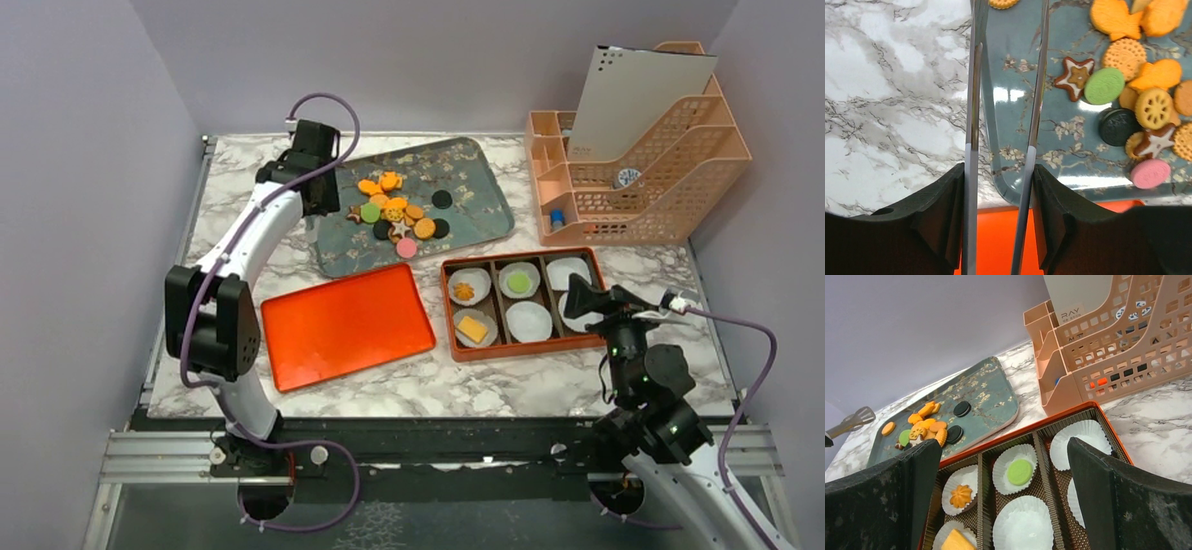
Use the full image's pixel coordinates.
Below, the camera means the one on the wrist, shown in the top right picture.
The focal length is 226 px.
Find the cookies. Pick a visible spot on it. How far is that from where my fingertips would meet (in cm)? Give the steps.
Where the fingertips would meet: pixel (1000, 168), depth: about 14.9 cm
Cookies: pixel (1135, 86), depth: about 24.1 cm
Forward = object depth - fingertip depth = 24.1 - 14.9 = 9.2 cm
Right of the fingertips: about 14.1 cm
Down from the fingertips: about -7.7 cm
Distance = sqrt(forward^2 + right^2 + down^2) = sqrt(9.2^2 + 14.1^2 + (-7.7)^2) = 18.5 cm
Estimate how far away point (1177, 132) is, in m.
0.26
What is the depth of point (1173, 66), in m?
0.24
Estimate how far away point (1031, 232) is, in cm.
31.0
